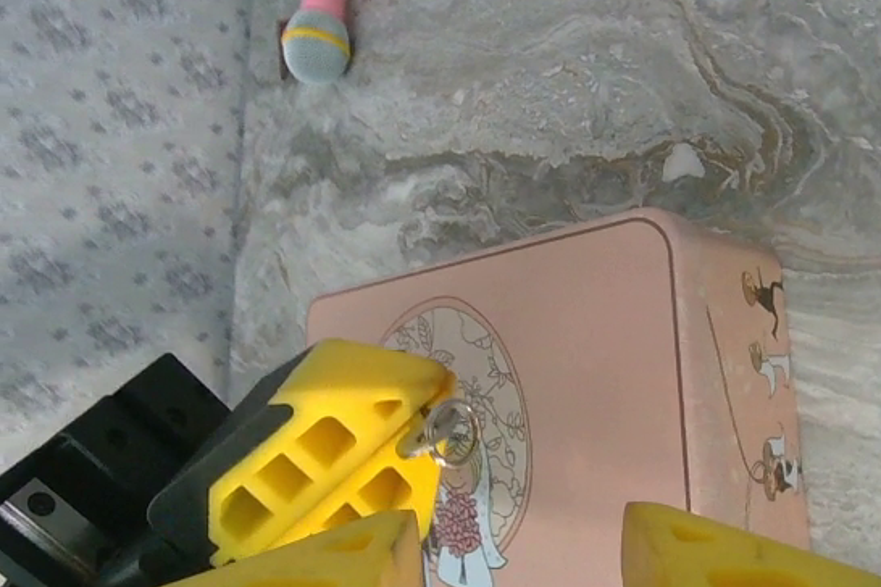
Quick check: fingertips to the pink tin at 643,379, along the approach axis, how far? 100 mm.
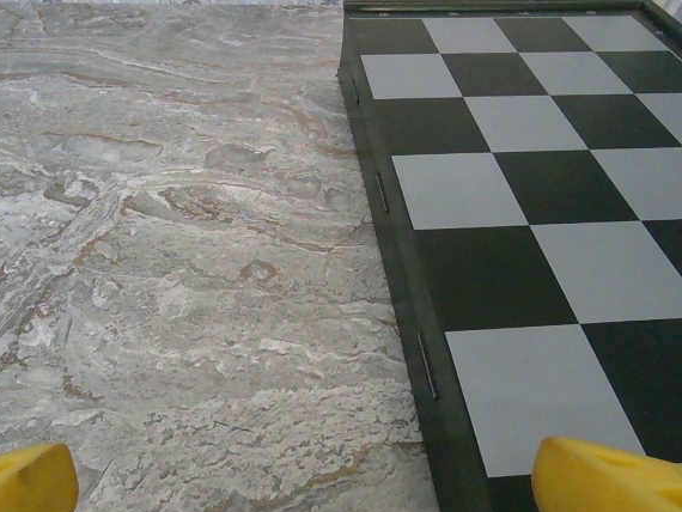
Quick check: fingertips to the chessboard at 515,239, along the approach axis, how far? 76 mm.
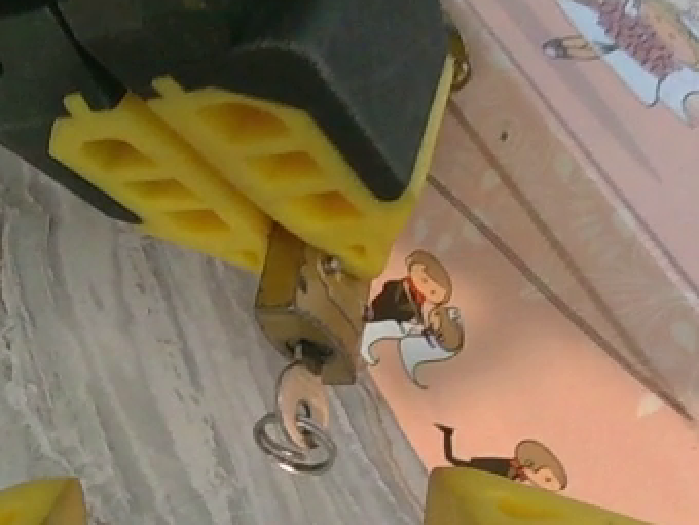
Quick check: fingertips to the pink tin at 658,231, along the approach axis, how far? 67 mm.
